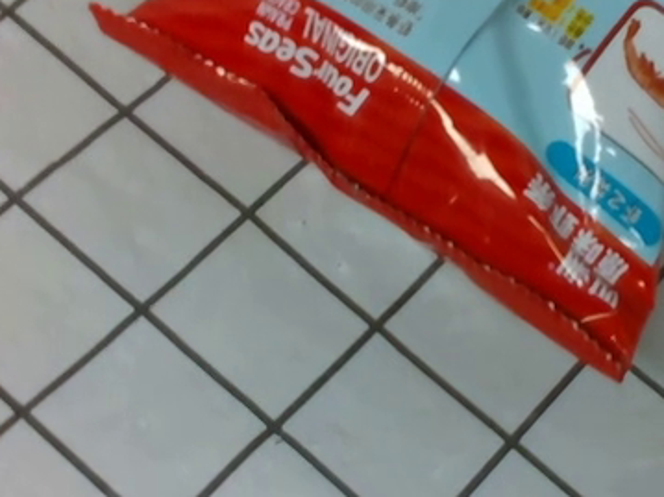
Input: Which one is farther, camera-wise: the surface at (x=235, y=148) or the surface at (x=455, y=109)?
(A) the surface at (x=455, y=109)
(B) the surface at (x=235, y=148)
Output: (B)
Input: What depth would a depth sensor at the camera report for the surface at (x=659, y=348)?
(A) 308 millimetres
(B) 660 millimetres
Output: (A)
Input: How far off is the surface at (x=400, y=483) from whoever took this picture?
(A) 916 millimetres
(B) 512 millimetres
(C) 160 millimetres
(D) 286 millimetres
Output: (D)
Input: Camera distance of the surface at (x=468, y=32)?
(A) 135 millimetres
(B) 67 millimetres
(C) 549 millimetres
(D) 273 millimetres
Output: (D)
Input: So how far away from us is the surface at (x=422, y=218) in this picture?
(A) 172 millimetres
(B) 277 millimetres
Output: (B)
Input: So how far is the surface at (x=455, y=109) from the surface at (x=400, y=483)?
(A) 96 millimetres
(B) 148 millimetres
Output: (A)
